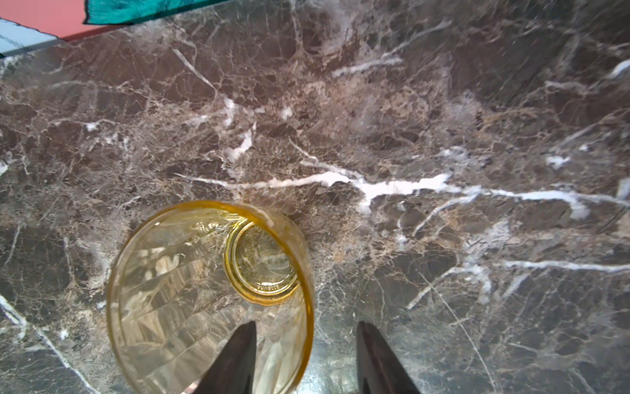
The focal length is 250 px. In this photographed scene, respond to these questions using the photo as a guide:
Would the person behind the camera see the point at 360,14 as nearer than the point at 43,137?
Yes

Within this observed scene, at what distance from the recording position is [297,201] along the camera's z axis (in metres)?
0.179

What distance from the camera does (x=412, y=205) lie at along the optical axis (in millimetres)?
173

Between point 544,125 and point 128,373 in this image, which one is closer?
point 128,373

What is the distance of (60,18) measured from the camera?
0.187 metres

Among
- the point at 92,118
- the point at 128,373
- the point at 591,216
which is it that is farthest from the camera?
the point at 92,118

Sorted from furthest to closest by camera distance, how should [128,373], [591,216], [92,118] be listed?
[92,118], [591,216], [128,373]

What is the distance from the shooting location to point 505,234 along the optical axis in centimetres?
16.9

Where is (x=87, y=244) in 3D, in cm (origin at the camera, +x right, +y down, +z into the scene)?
(-18.7, 3.7, 19.4)

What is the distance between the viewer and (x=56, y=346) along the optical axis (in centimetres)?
19.9

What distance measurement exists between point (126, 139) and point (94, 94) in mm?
44

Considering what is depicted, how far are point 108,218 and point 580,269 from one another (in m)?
0.339

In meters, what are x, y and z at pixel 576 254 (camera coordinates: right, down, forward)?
(0.167, 0.034, 0.166)

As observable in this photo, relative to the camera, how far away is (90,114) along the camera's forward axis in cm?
19.0

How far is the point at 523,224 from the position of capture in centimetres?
16.8

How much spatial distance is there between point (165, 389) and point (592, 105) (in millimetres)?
276

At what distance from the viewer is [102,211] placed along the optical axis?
0.629 feet

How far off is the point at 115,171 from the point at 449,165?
25.1cm

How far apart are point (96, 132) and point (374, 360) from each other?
24.5 centimetres

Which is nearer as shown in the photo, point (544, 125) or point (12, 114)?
point (544, 125)

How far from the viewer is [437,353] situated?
17.5 cm

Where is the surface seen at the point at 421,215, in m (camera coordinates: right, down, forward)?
(0.072, 0.012, 0.173)

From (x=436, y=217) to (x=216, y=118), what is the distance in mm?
171
